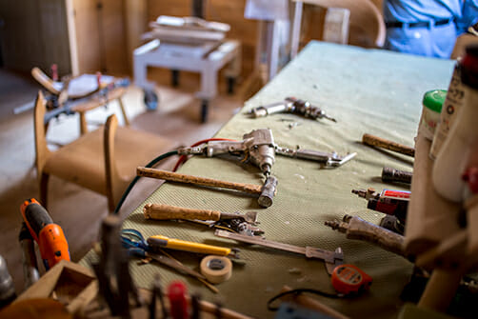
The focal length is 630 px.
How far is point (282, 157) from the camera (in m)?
1.502
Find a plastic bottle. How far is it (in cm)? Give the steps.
Pixel: (448, 110)
Endpoints: (433, 159), (459, 61)
Apparent size = sqrt((459 - 433)^2 + (159 - 61)^2) = 101 px
Physical size: about 16.4 cm
Depth = focal length * physical size / apparent size = 630 * 16.4 / 101 = 102.3 cm
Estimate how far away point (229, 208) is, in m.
1.273
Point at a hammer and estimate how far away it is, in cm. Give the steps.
Pixel: (215, 183)
Endpoints: (136, 170), (275, 192)
Apparent size = sqrt((275 - 136)^2 + (192 - 170)^2) = 141 px
Physical size: about 29.5 cm
Depth = focal length * physical size / apparent size = 630 * 29.5 / 141 = 131.8 cm
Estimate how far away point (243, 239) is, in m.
1.160
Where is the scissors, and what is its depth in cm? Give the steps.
Pixel: (145, 251)
Endpoints: (120, 233), (218, 290)
Apparent size = sqrt((218 - 120)^2 + (290 - 233)^2) = 113 px
Physical size: about 20.4 cm
Depth = focal length * physical size / apparent size = 630 * 20.4 / 113 = 113.7 cm
